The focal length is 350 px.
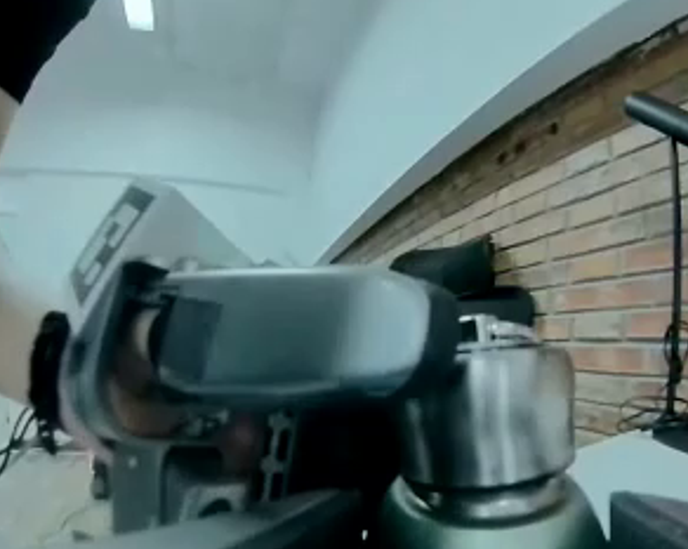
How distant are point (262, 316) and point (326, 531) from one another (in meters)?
0.053

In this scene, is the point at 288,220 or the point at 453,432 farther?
the point at 288,220

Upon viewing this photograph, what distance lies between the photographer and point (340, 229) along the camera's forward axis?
6.637ft

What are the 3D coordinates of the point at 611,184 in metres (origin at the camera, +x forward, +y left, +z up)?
(0.535, -0.483, 0.188)

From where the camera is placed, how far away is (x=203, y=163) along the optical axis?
3.172 m

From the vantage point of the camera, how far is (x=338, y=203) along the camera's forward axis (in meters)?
2.130

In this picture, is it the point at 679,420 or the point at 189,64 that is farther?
the point at 189,64

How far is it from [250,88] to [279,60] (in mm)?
400

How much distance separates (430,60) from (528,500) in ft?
4.396

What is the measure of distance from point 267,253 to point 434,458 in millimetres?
3227

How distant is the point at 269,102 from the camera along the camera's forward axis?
3.528 metres

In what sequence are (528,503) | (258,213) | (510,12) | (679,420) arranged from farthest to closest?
(258,213) → (510,12) → (679,420) → (528,503)

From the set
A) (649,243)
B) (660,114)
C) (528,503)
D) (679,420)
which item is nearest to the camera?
(528,503)

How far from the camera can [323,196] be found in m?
2.602

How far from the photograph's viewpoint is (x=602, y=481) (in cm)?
23.4

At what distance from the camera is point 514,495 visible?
0.197ft

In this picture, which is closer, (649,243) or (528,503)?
(528,503)

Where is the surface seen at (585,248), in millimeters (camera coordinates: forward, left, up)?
(581, -458, 63)

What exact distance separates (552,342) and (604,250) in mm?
224

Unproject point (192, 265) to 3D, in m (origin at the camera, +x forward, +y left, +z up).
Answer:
(0.145, 0.060, 0.004)

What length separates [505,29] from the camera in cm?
71.7

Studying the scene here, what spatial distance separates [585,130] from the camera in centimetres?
60.7

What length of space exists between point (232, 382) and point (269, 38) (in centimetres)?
364.6
